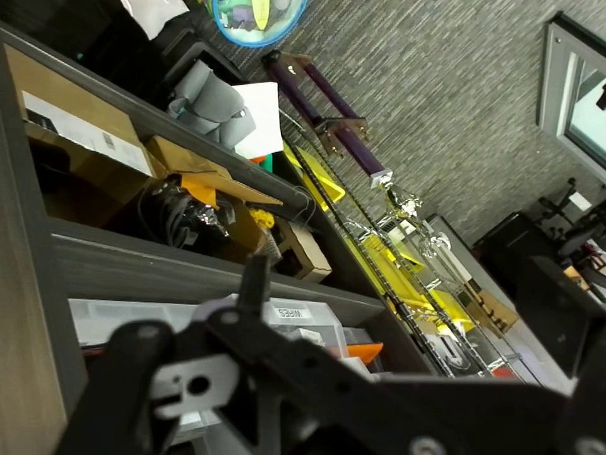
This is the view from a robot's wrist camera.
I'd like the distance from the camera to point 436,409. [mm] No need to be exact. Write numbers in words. Eighty-eight millimetres.
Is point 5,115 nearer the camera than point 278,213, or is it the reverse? Point 5,115.
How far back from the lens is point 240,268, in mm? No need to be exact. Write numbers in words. Seven hundred ten millimetres.
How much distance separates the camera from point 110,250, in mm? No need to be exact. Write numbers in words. Five hundred eleven millimetres.
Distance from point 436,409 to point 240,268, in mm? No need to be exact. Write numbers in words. Six hundred thirty-four millimetres.
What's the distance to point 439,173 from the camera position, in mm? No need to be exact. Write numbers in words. Three thousand six hundred ten millimetres.
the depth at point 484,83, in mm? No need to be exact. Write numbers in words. Two thousand eight hundred sixty-seven millimetres.
